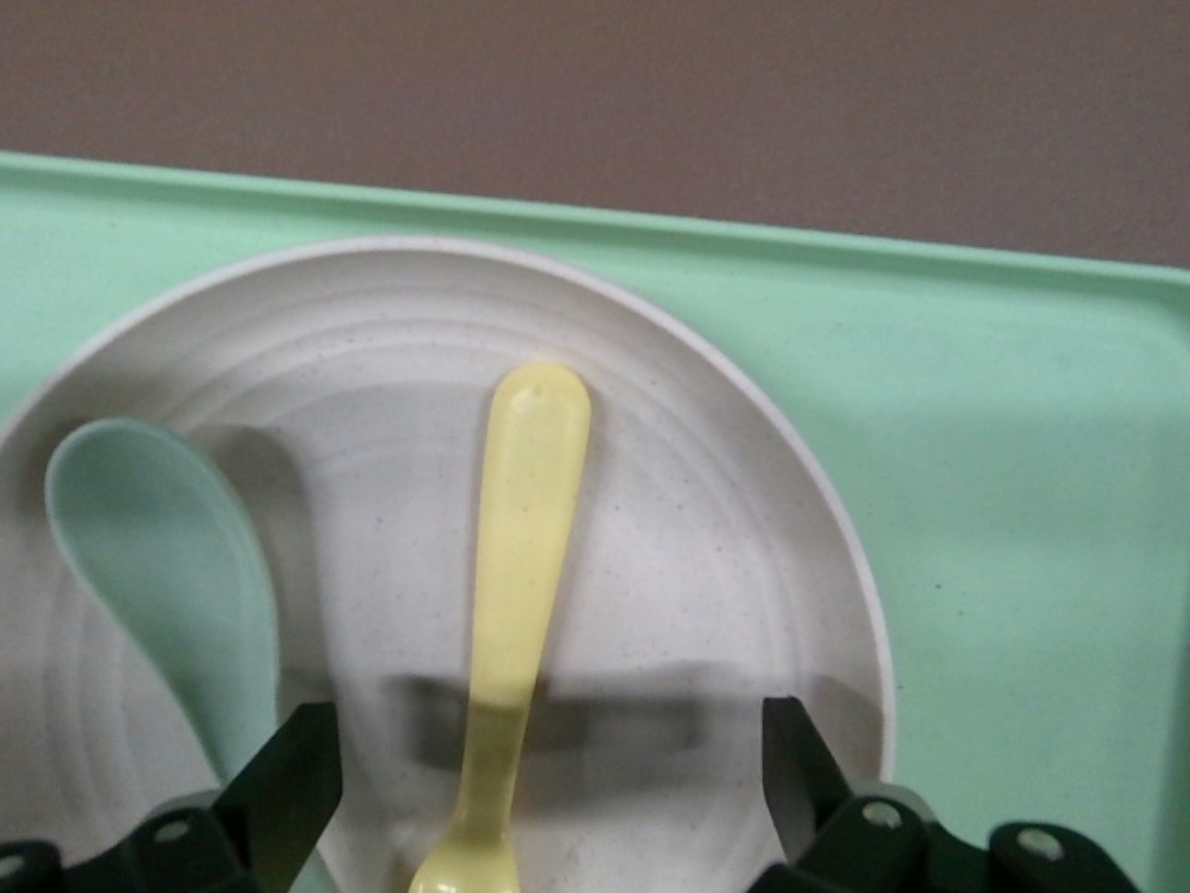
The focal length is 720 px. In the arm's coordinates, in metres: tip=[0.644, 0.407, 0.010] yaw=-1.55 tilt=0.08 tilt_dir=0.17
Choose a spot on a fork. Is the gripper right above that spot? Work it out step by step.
Fork: at (512, 614)
Spot straight below the gripper: (553, 703)
Offset right in the picture ≈ -0.007 m
Offset up in the picture ≈ 0.024 m
Picture right, in the arm's axes = (cos(yaw), sin(yaw)) = (cos(-1.55), sin(-1.55)) = (0.021, -1.000)
Picture up, in the arm's axes = (-sin(yaw), cos(yaw)) = (1.000, 0.021)
Move = offset right × picture right + offset up × picture up = -0.007 × (0.021, -1.000) + 0.024 × (1.000, 0.021) = (0.024, 0.008) m
Target = tip + move = (0.644, 0.407) + (0.024, 0.008) = (0.668, 0.415) m
Distance to move = √(0.024² + 0.008²) = 0.025 m
Lined up (within 0.02 m)? 0.025 ≥ 0.02, so no
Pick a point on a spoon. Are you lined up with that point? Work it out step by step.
Spoon: at (160, 559)
Spot straight below the gripper: (553, 703)
Offset right in the picture ≈ -0.078 m
Offset up in the picture ≈ 0.040 m
Picture right, in the arm's axes = (cos(yaw), sin(yaw)) = (cos(-1.55), sin(-1.55)) = (0.021, -1.000)
Picture up, in the arm's axes = (-sin(yaw), cos(yaw)) = (1.000, 0.021)
Move = offset right × picture right + offset up × picture up = -0.078 × (0.021, -1.000) + 0.040 × (1.000, 0.021) = (0.038, 0.079) m
Target = tip + move = (0.644, 0.407) + (0.038, 0.079) = (0.682, 0.486) m
Distance to move = √(0.038² + 0.079²) = 0.088 m
Lined up (within 0.02 m)? 0.088 ≥ 0.02, so no
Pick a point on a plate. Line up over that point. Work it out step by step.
Plate: at (744, 579)
Spot straight below the gripper: (553, 703)
Offset right in the picture ≈ 0.045 m
Offset up in the picture ≈ 0.029 m
Picture right, in the arm's axes = (cos(yaw), sin(yaw)) = (cos(-1.55), sin(-1.55)) = (0.021, -1.000)
Picture up, in the arm's axes = (-sin(yaw), cos(yaw)) = (1.000, 0.021)
Move = offset right × picture right + offset up × picture up = 0.045 × (0.021, -1.000) + 0.029 × (1.000, 0.021) = (0.030, -0.044) m
Target = tip + move = (0.644, 0.407) + (0.030, -0.044) = (0.674, 0.363) m
Distance to move = √(0.030² + (-0.044)²) = 0.053 m
Lined up before the move (within 0.02 m)? 0.053 ≥ 0.02, so no
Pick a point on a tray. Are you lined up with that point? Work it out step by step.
Tray: at (1040, 484)
Spot straight below the gripper: (553, 703)
Offset right in the picture ≈ 0.116 m
Offset up in the picture ≈ 0.050 m
Picture right, in the arm's axes = (cos(yaw), sin(yaw)) = (cos(-1.55), sin(-1.55)) = (0.021, -1.000)
Picture up, in the arm's axes = (-sin(yaw), cos(yaw)) = (1.000, 0.021)
Move = offset right × picture right + offset up × picture up = 0.116 × (0.021, -1.000) + 0.050 × (1.000, 0.021) = (0.052, -0.115) m
Target = tip + move = (0.644, 0.407) + (0.052, -0.115) = (0.696, 0.292) m
Distance to move = √(0.052² + (-0.115)²) = 0.126 m
Lined up (within 0.02 m)? 0.126 ≥ 0.02, so no
